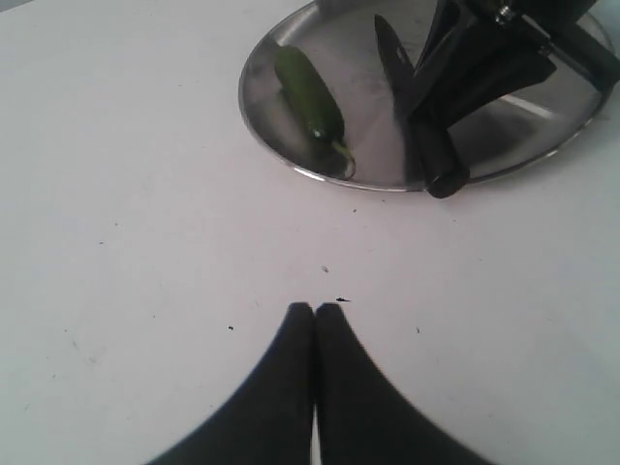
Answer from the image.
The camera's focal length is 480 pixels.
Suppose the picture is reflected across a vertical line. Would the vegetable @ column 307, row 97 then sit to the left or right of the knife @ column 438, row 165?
Right
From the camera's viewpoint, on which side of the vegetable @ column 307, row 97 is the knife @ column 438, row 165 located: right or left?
Right
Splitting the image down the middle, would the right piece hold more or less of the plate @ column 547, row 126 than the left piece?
More
